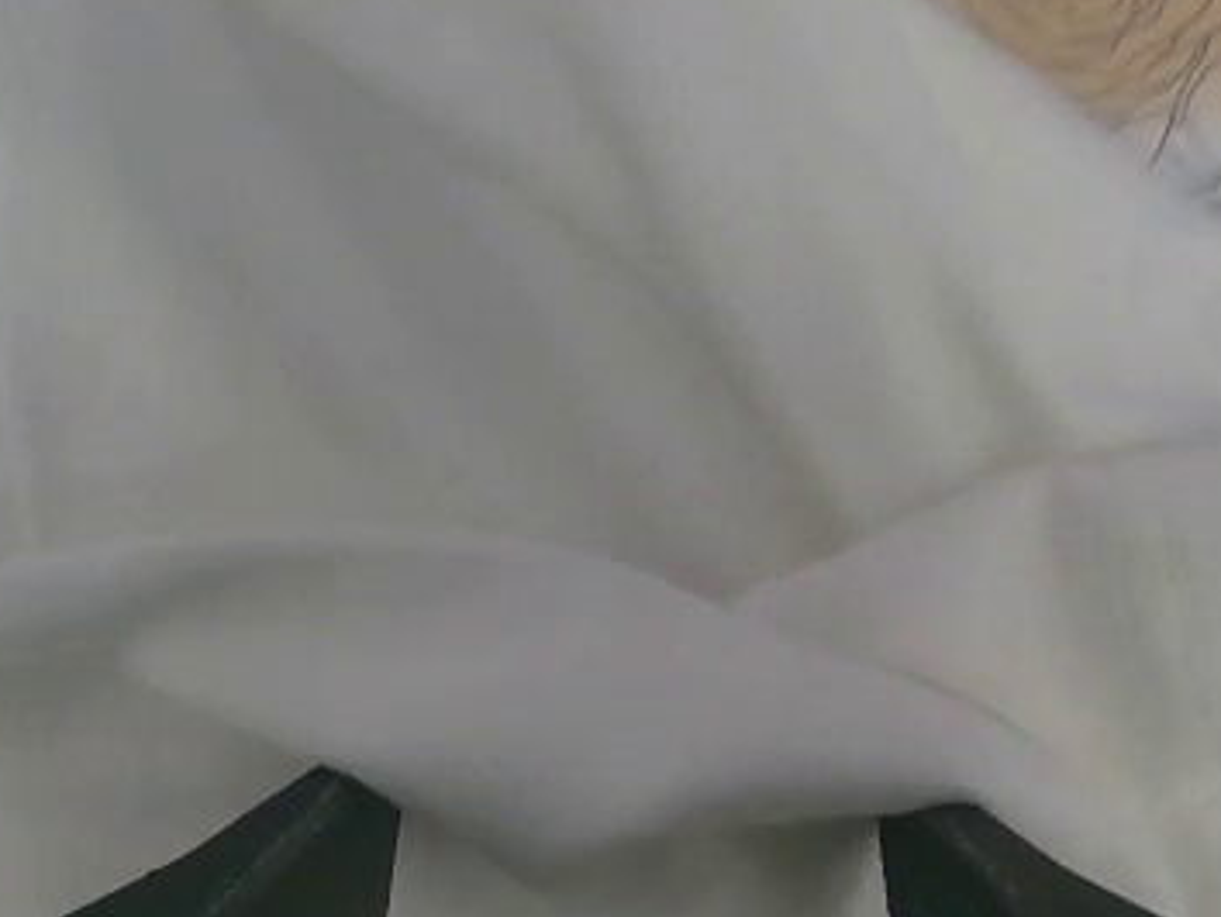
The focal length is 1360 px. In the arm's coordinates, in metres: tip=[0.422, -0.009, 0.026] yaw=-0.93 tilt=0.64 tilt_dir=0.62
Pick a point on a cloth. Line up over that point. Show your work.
Cloth: pixel (239, 287)
Where the gripper would land: (626, 793)
Gap right in the picture: about -0.041 m
Gap up in the picture: about 0.054 m
Picture right, in the arm's axes = (cos(yaw), sin(yaw)) = (cos(-0.93), sin(-0.93)) = (0.598, -0.802)
Picture up, in the arm's axes = (-sin(yaw), cos(yaw)) = (0.802, 0.598)
Move = gap right * picture right + gap up * picture up = -0.041 * (0.598, -0.802) + 0.054 * (0.802, 0.598) = (0.019, 0.065) m
Target = tip + move = (0.422, -0.009) + (0.019, 0.065) = (0.441, 0.056) m
Length of the move = sqrt(0.019^2 + 0.065^2) = 0.068 m
Already lined up (within 0.02 m)? 0.068 >= 0.02, so no
